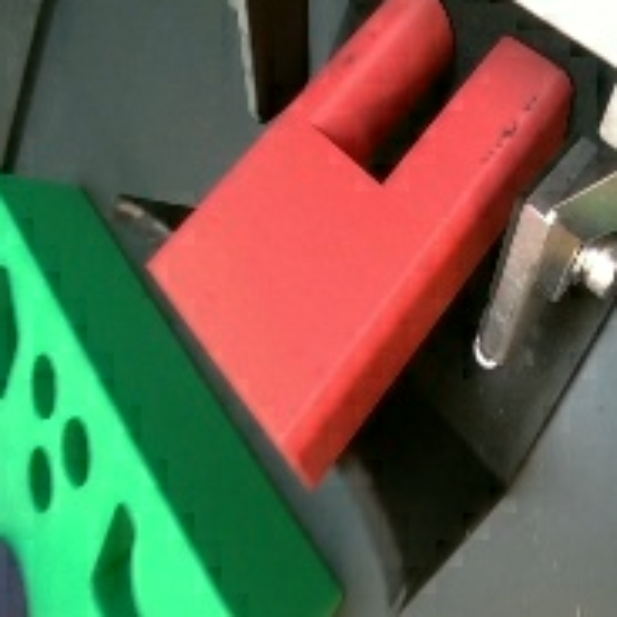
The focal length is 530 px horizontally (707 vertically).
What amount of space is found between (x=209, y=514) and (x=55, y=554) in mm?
86

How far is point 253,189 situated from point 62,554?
0.534ft

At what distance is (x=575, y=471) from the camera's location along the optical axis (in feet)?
0.500

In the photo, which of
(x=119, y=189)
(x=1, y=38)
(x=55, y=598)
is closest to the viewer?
(x=55, y=598)

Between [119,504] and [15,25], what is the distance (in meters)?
0.241

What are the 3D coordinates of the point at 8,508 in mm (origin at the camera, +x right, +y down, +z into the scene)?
(-143, 71, 259)

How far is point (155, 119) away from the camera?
0.271 meters

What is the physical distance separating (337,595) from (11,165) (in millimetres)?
301

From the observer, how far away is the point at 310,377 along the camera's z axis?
115mm

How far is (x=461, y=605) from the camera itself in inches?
6.87

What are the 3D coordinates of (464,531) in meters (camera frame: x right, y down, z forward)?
(0.040, 0.043, 0.132)

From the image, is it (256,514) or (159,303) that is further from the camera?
(159,303)

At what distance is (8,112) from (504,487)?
0.336 meters

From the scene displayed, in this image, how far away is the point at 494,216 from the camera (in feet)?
0.415

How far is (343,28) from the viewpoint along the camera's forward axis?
0.194 meters

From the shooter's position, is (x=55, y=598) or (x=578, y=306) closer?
(x=578, y=306)

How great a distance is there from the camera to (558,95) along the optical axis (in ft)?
0.420

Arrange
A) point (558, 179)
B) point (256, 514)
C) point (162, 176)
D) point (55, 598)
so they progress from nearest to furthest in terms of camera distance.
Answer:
point (558, 179) < point (256, 514) < point (55, 598) < point (162, 176)

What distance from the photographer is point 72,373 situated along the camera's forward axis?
0.225 metres

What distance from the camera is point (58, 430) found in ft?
0.761

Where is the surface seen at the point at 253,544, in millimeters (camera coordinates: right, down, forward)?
(-20, 66, 197)

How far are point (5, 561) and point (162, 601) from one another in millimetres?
107

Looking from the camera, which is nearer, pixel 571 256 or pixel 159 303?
pixel 571 256
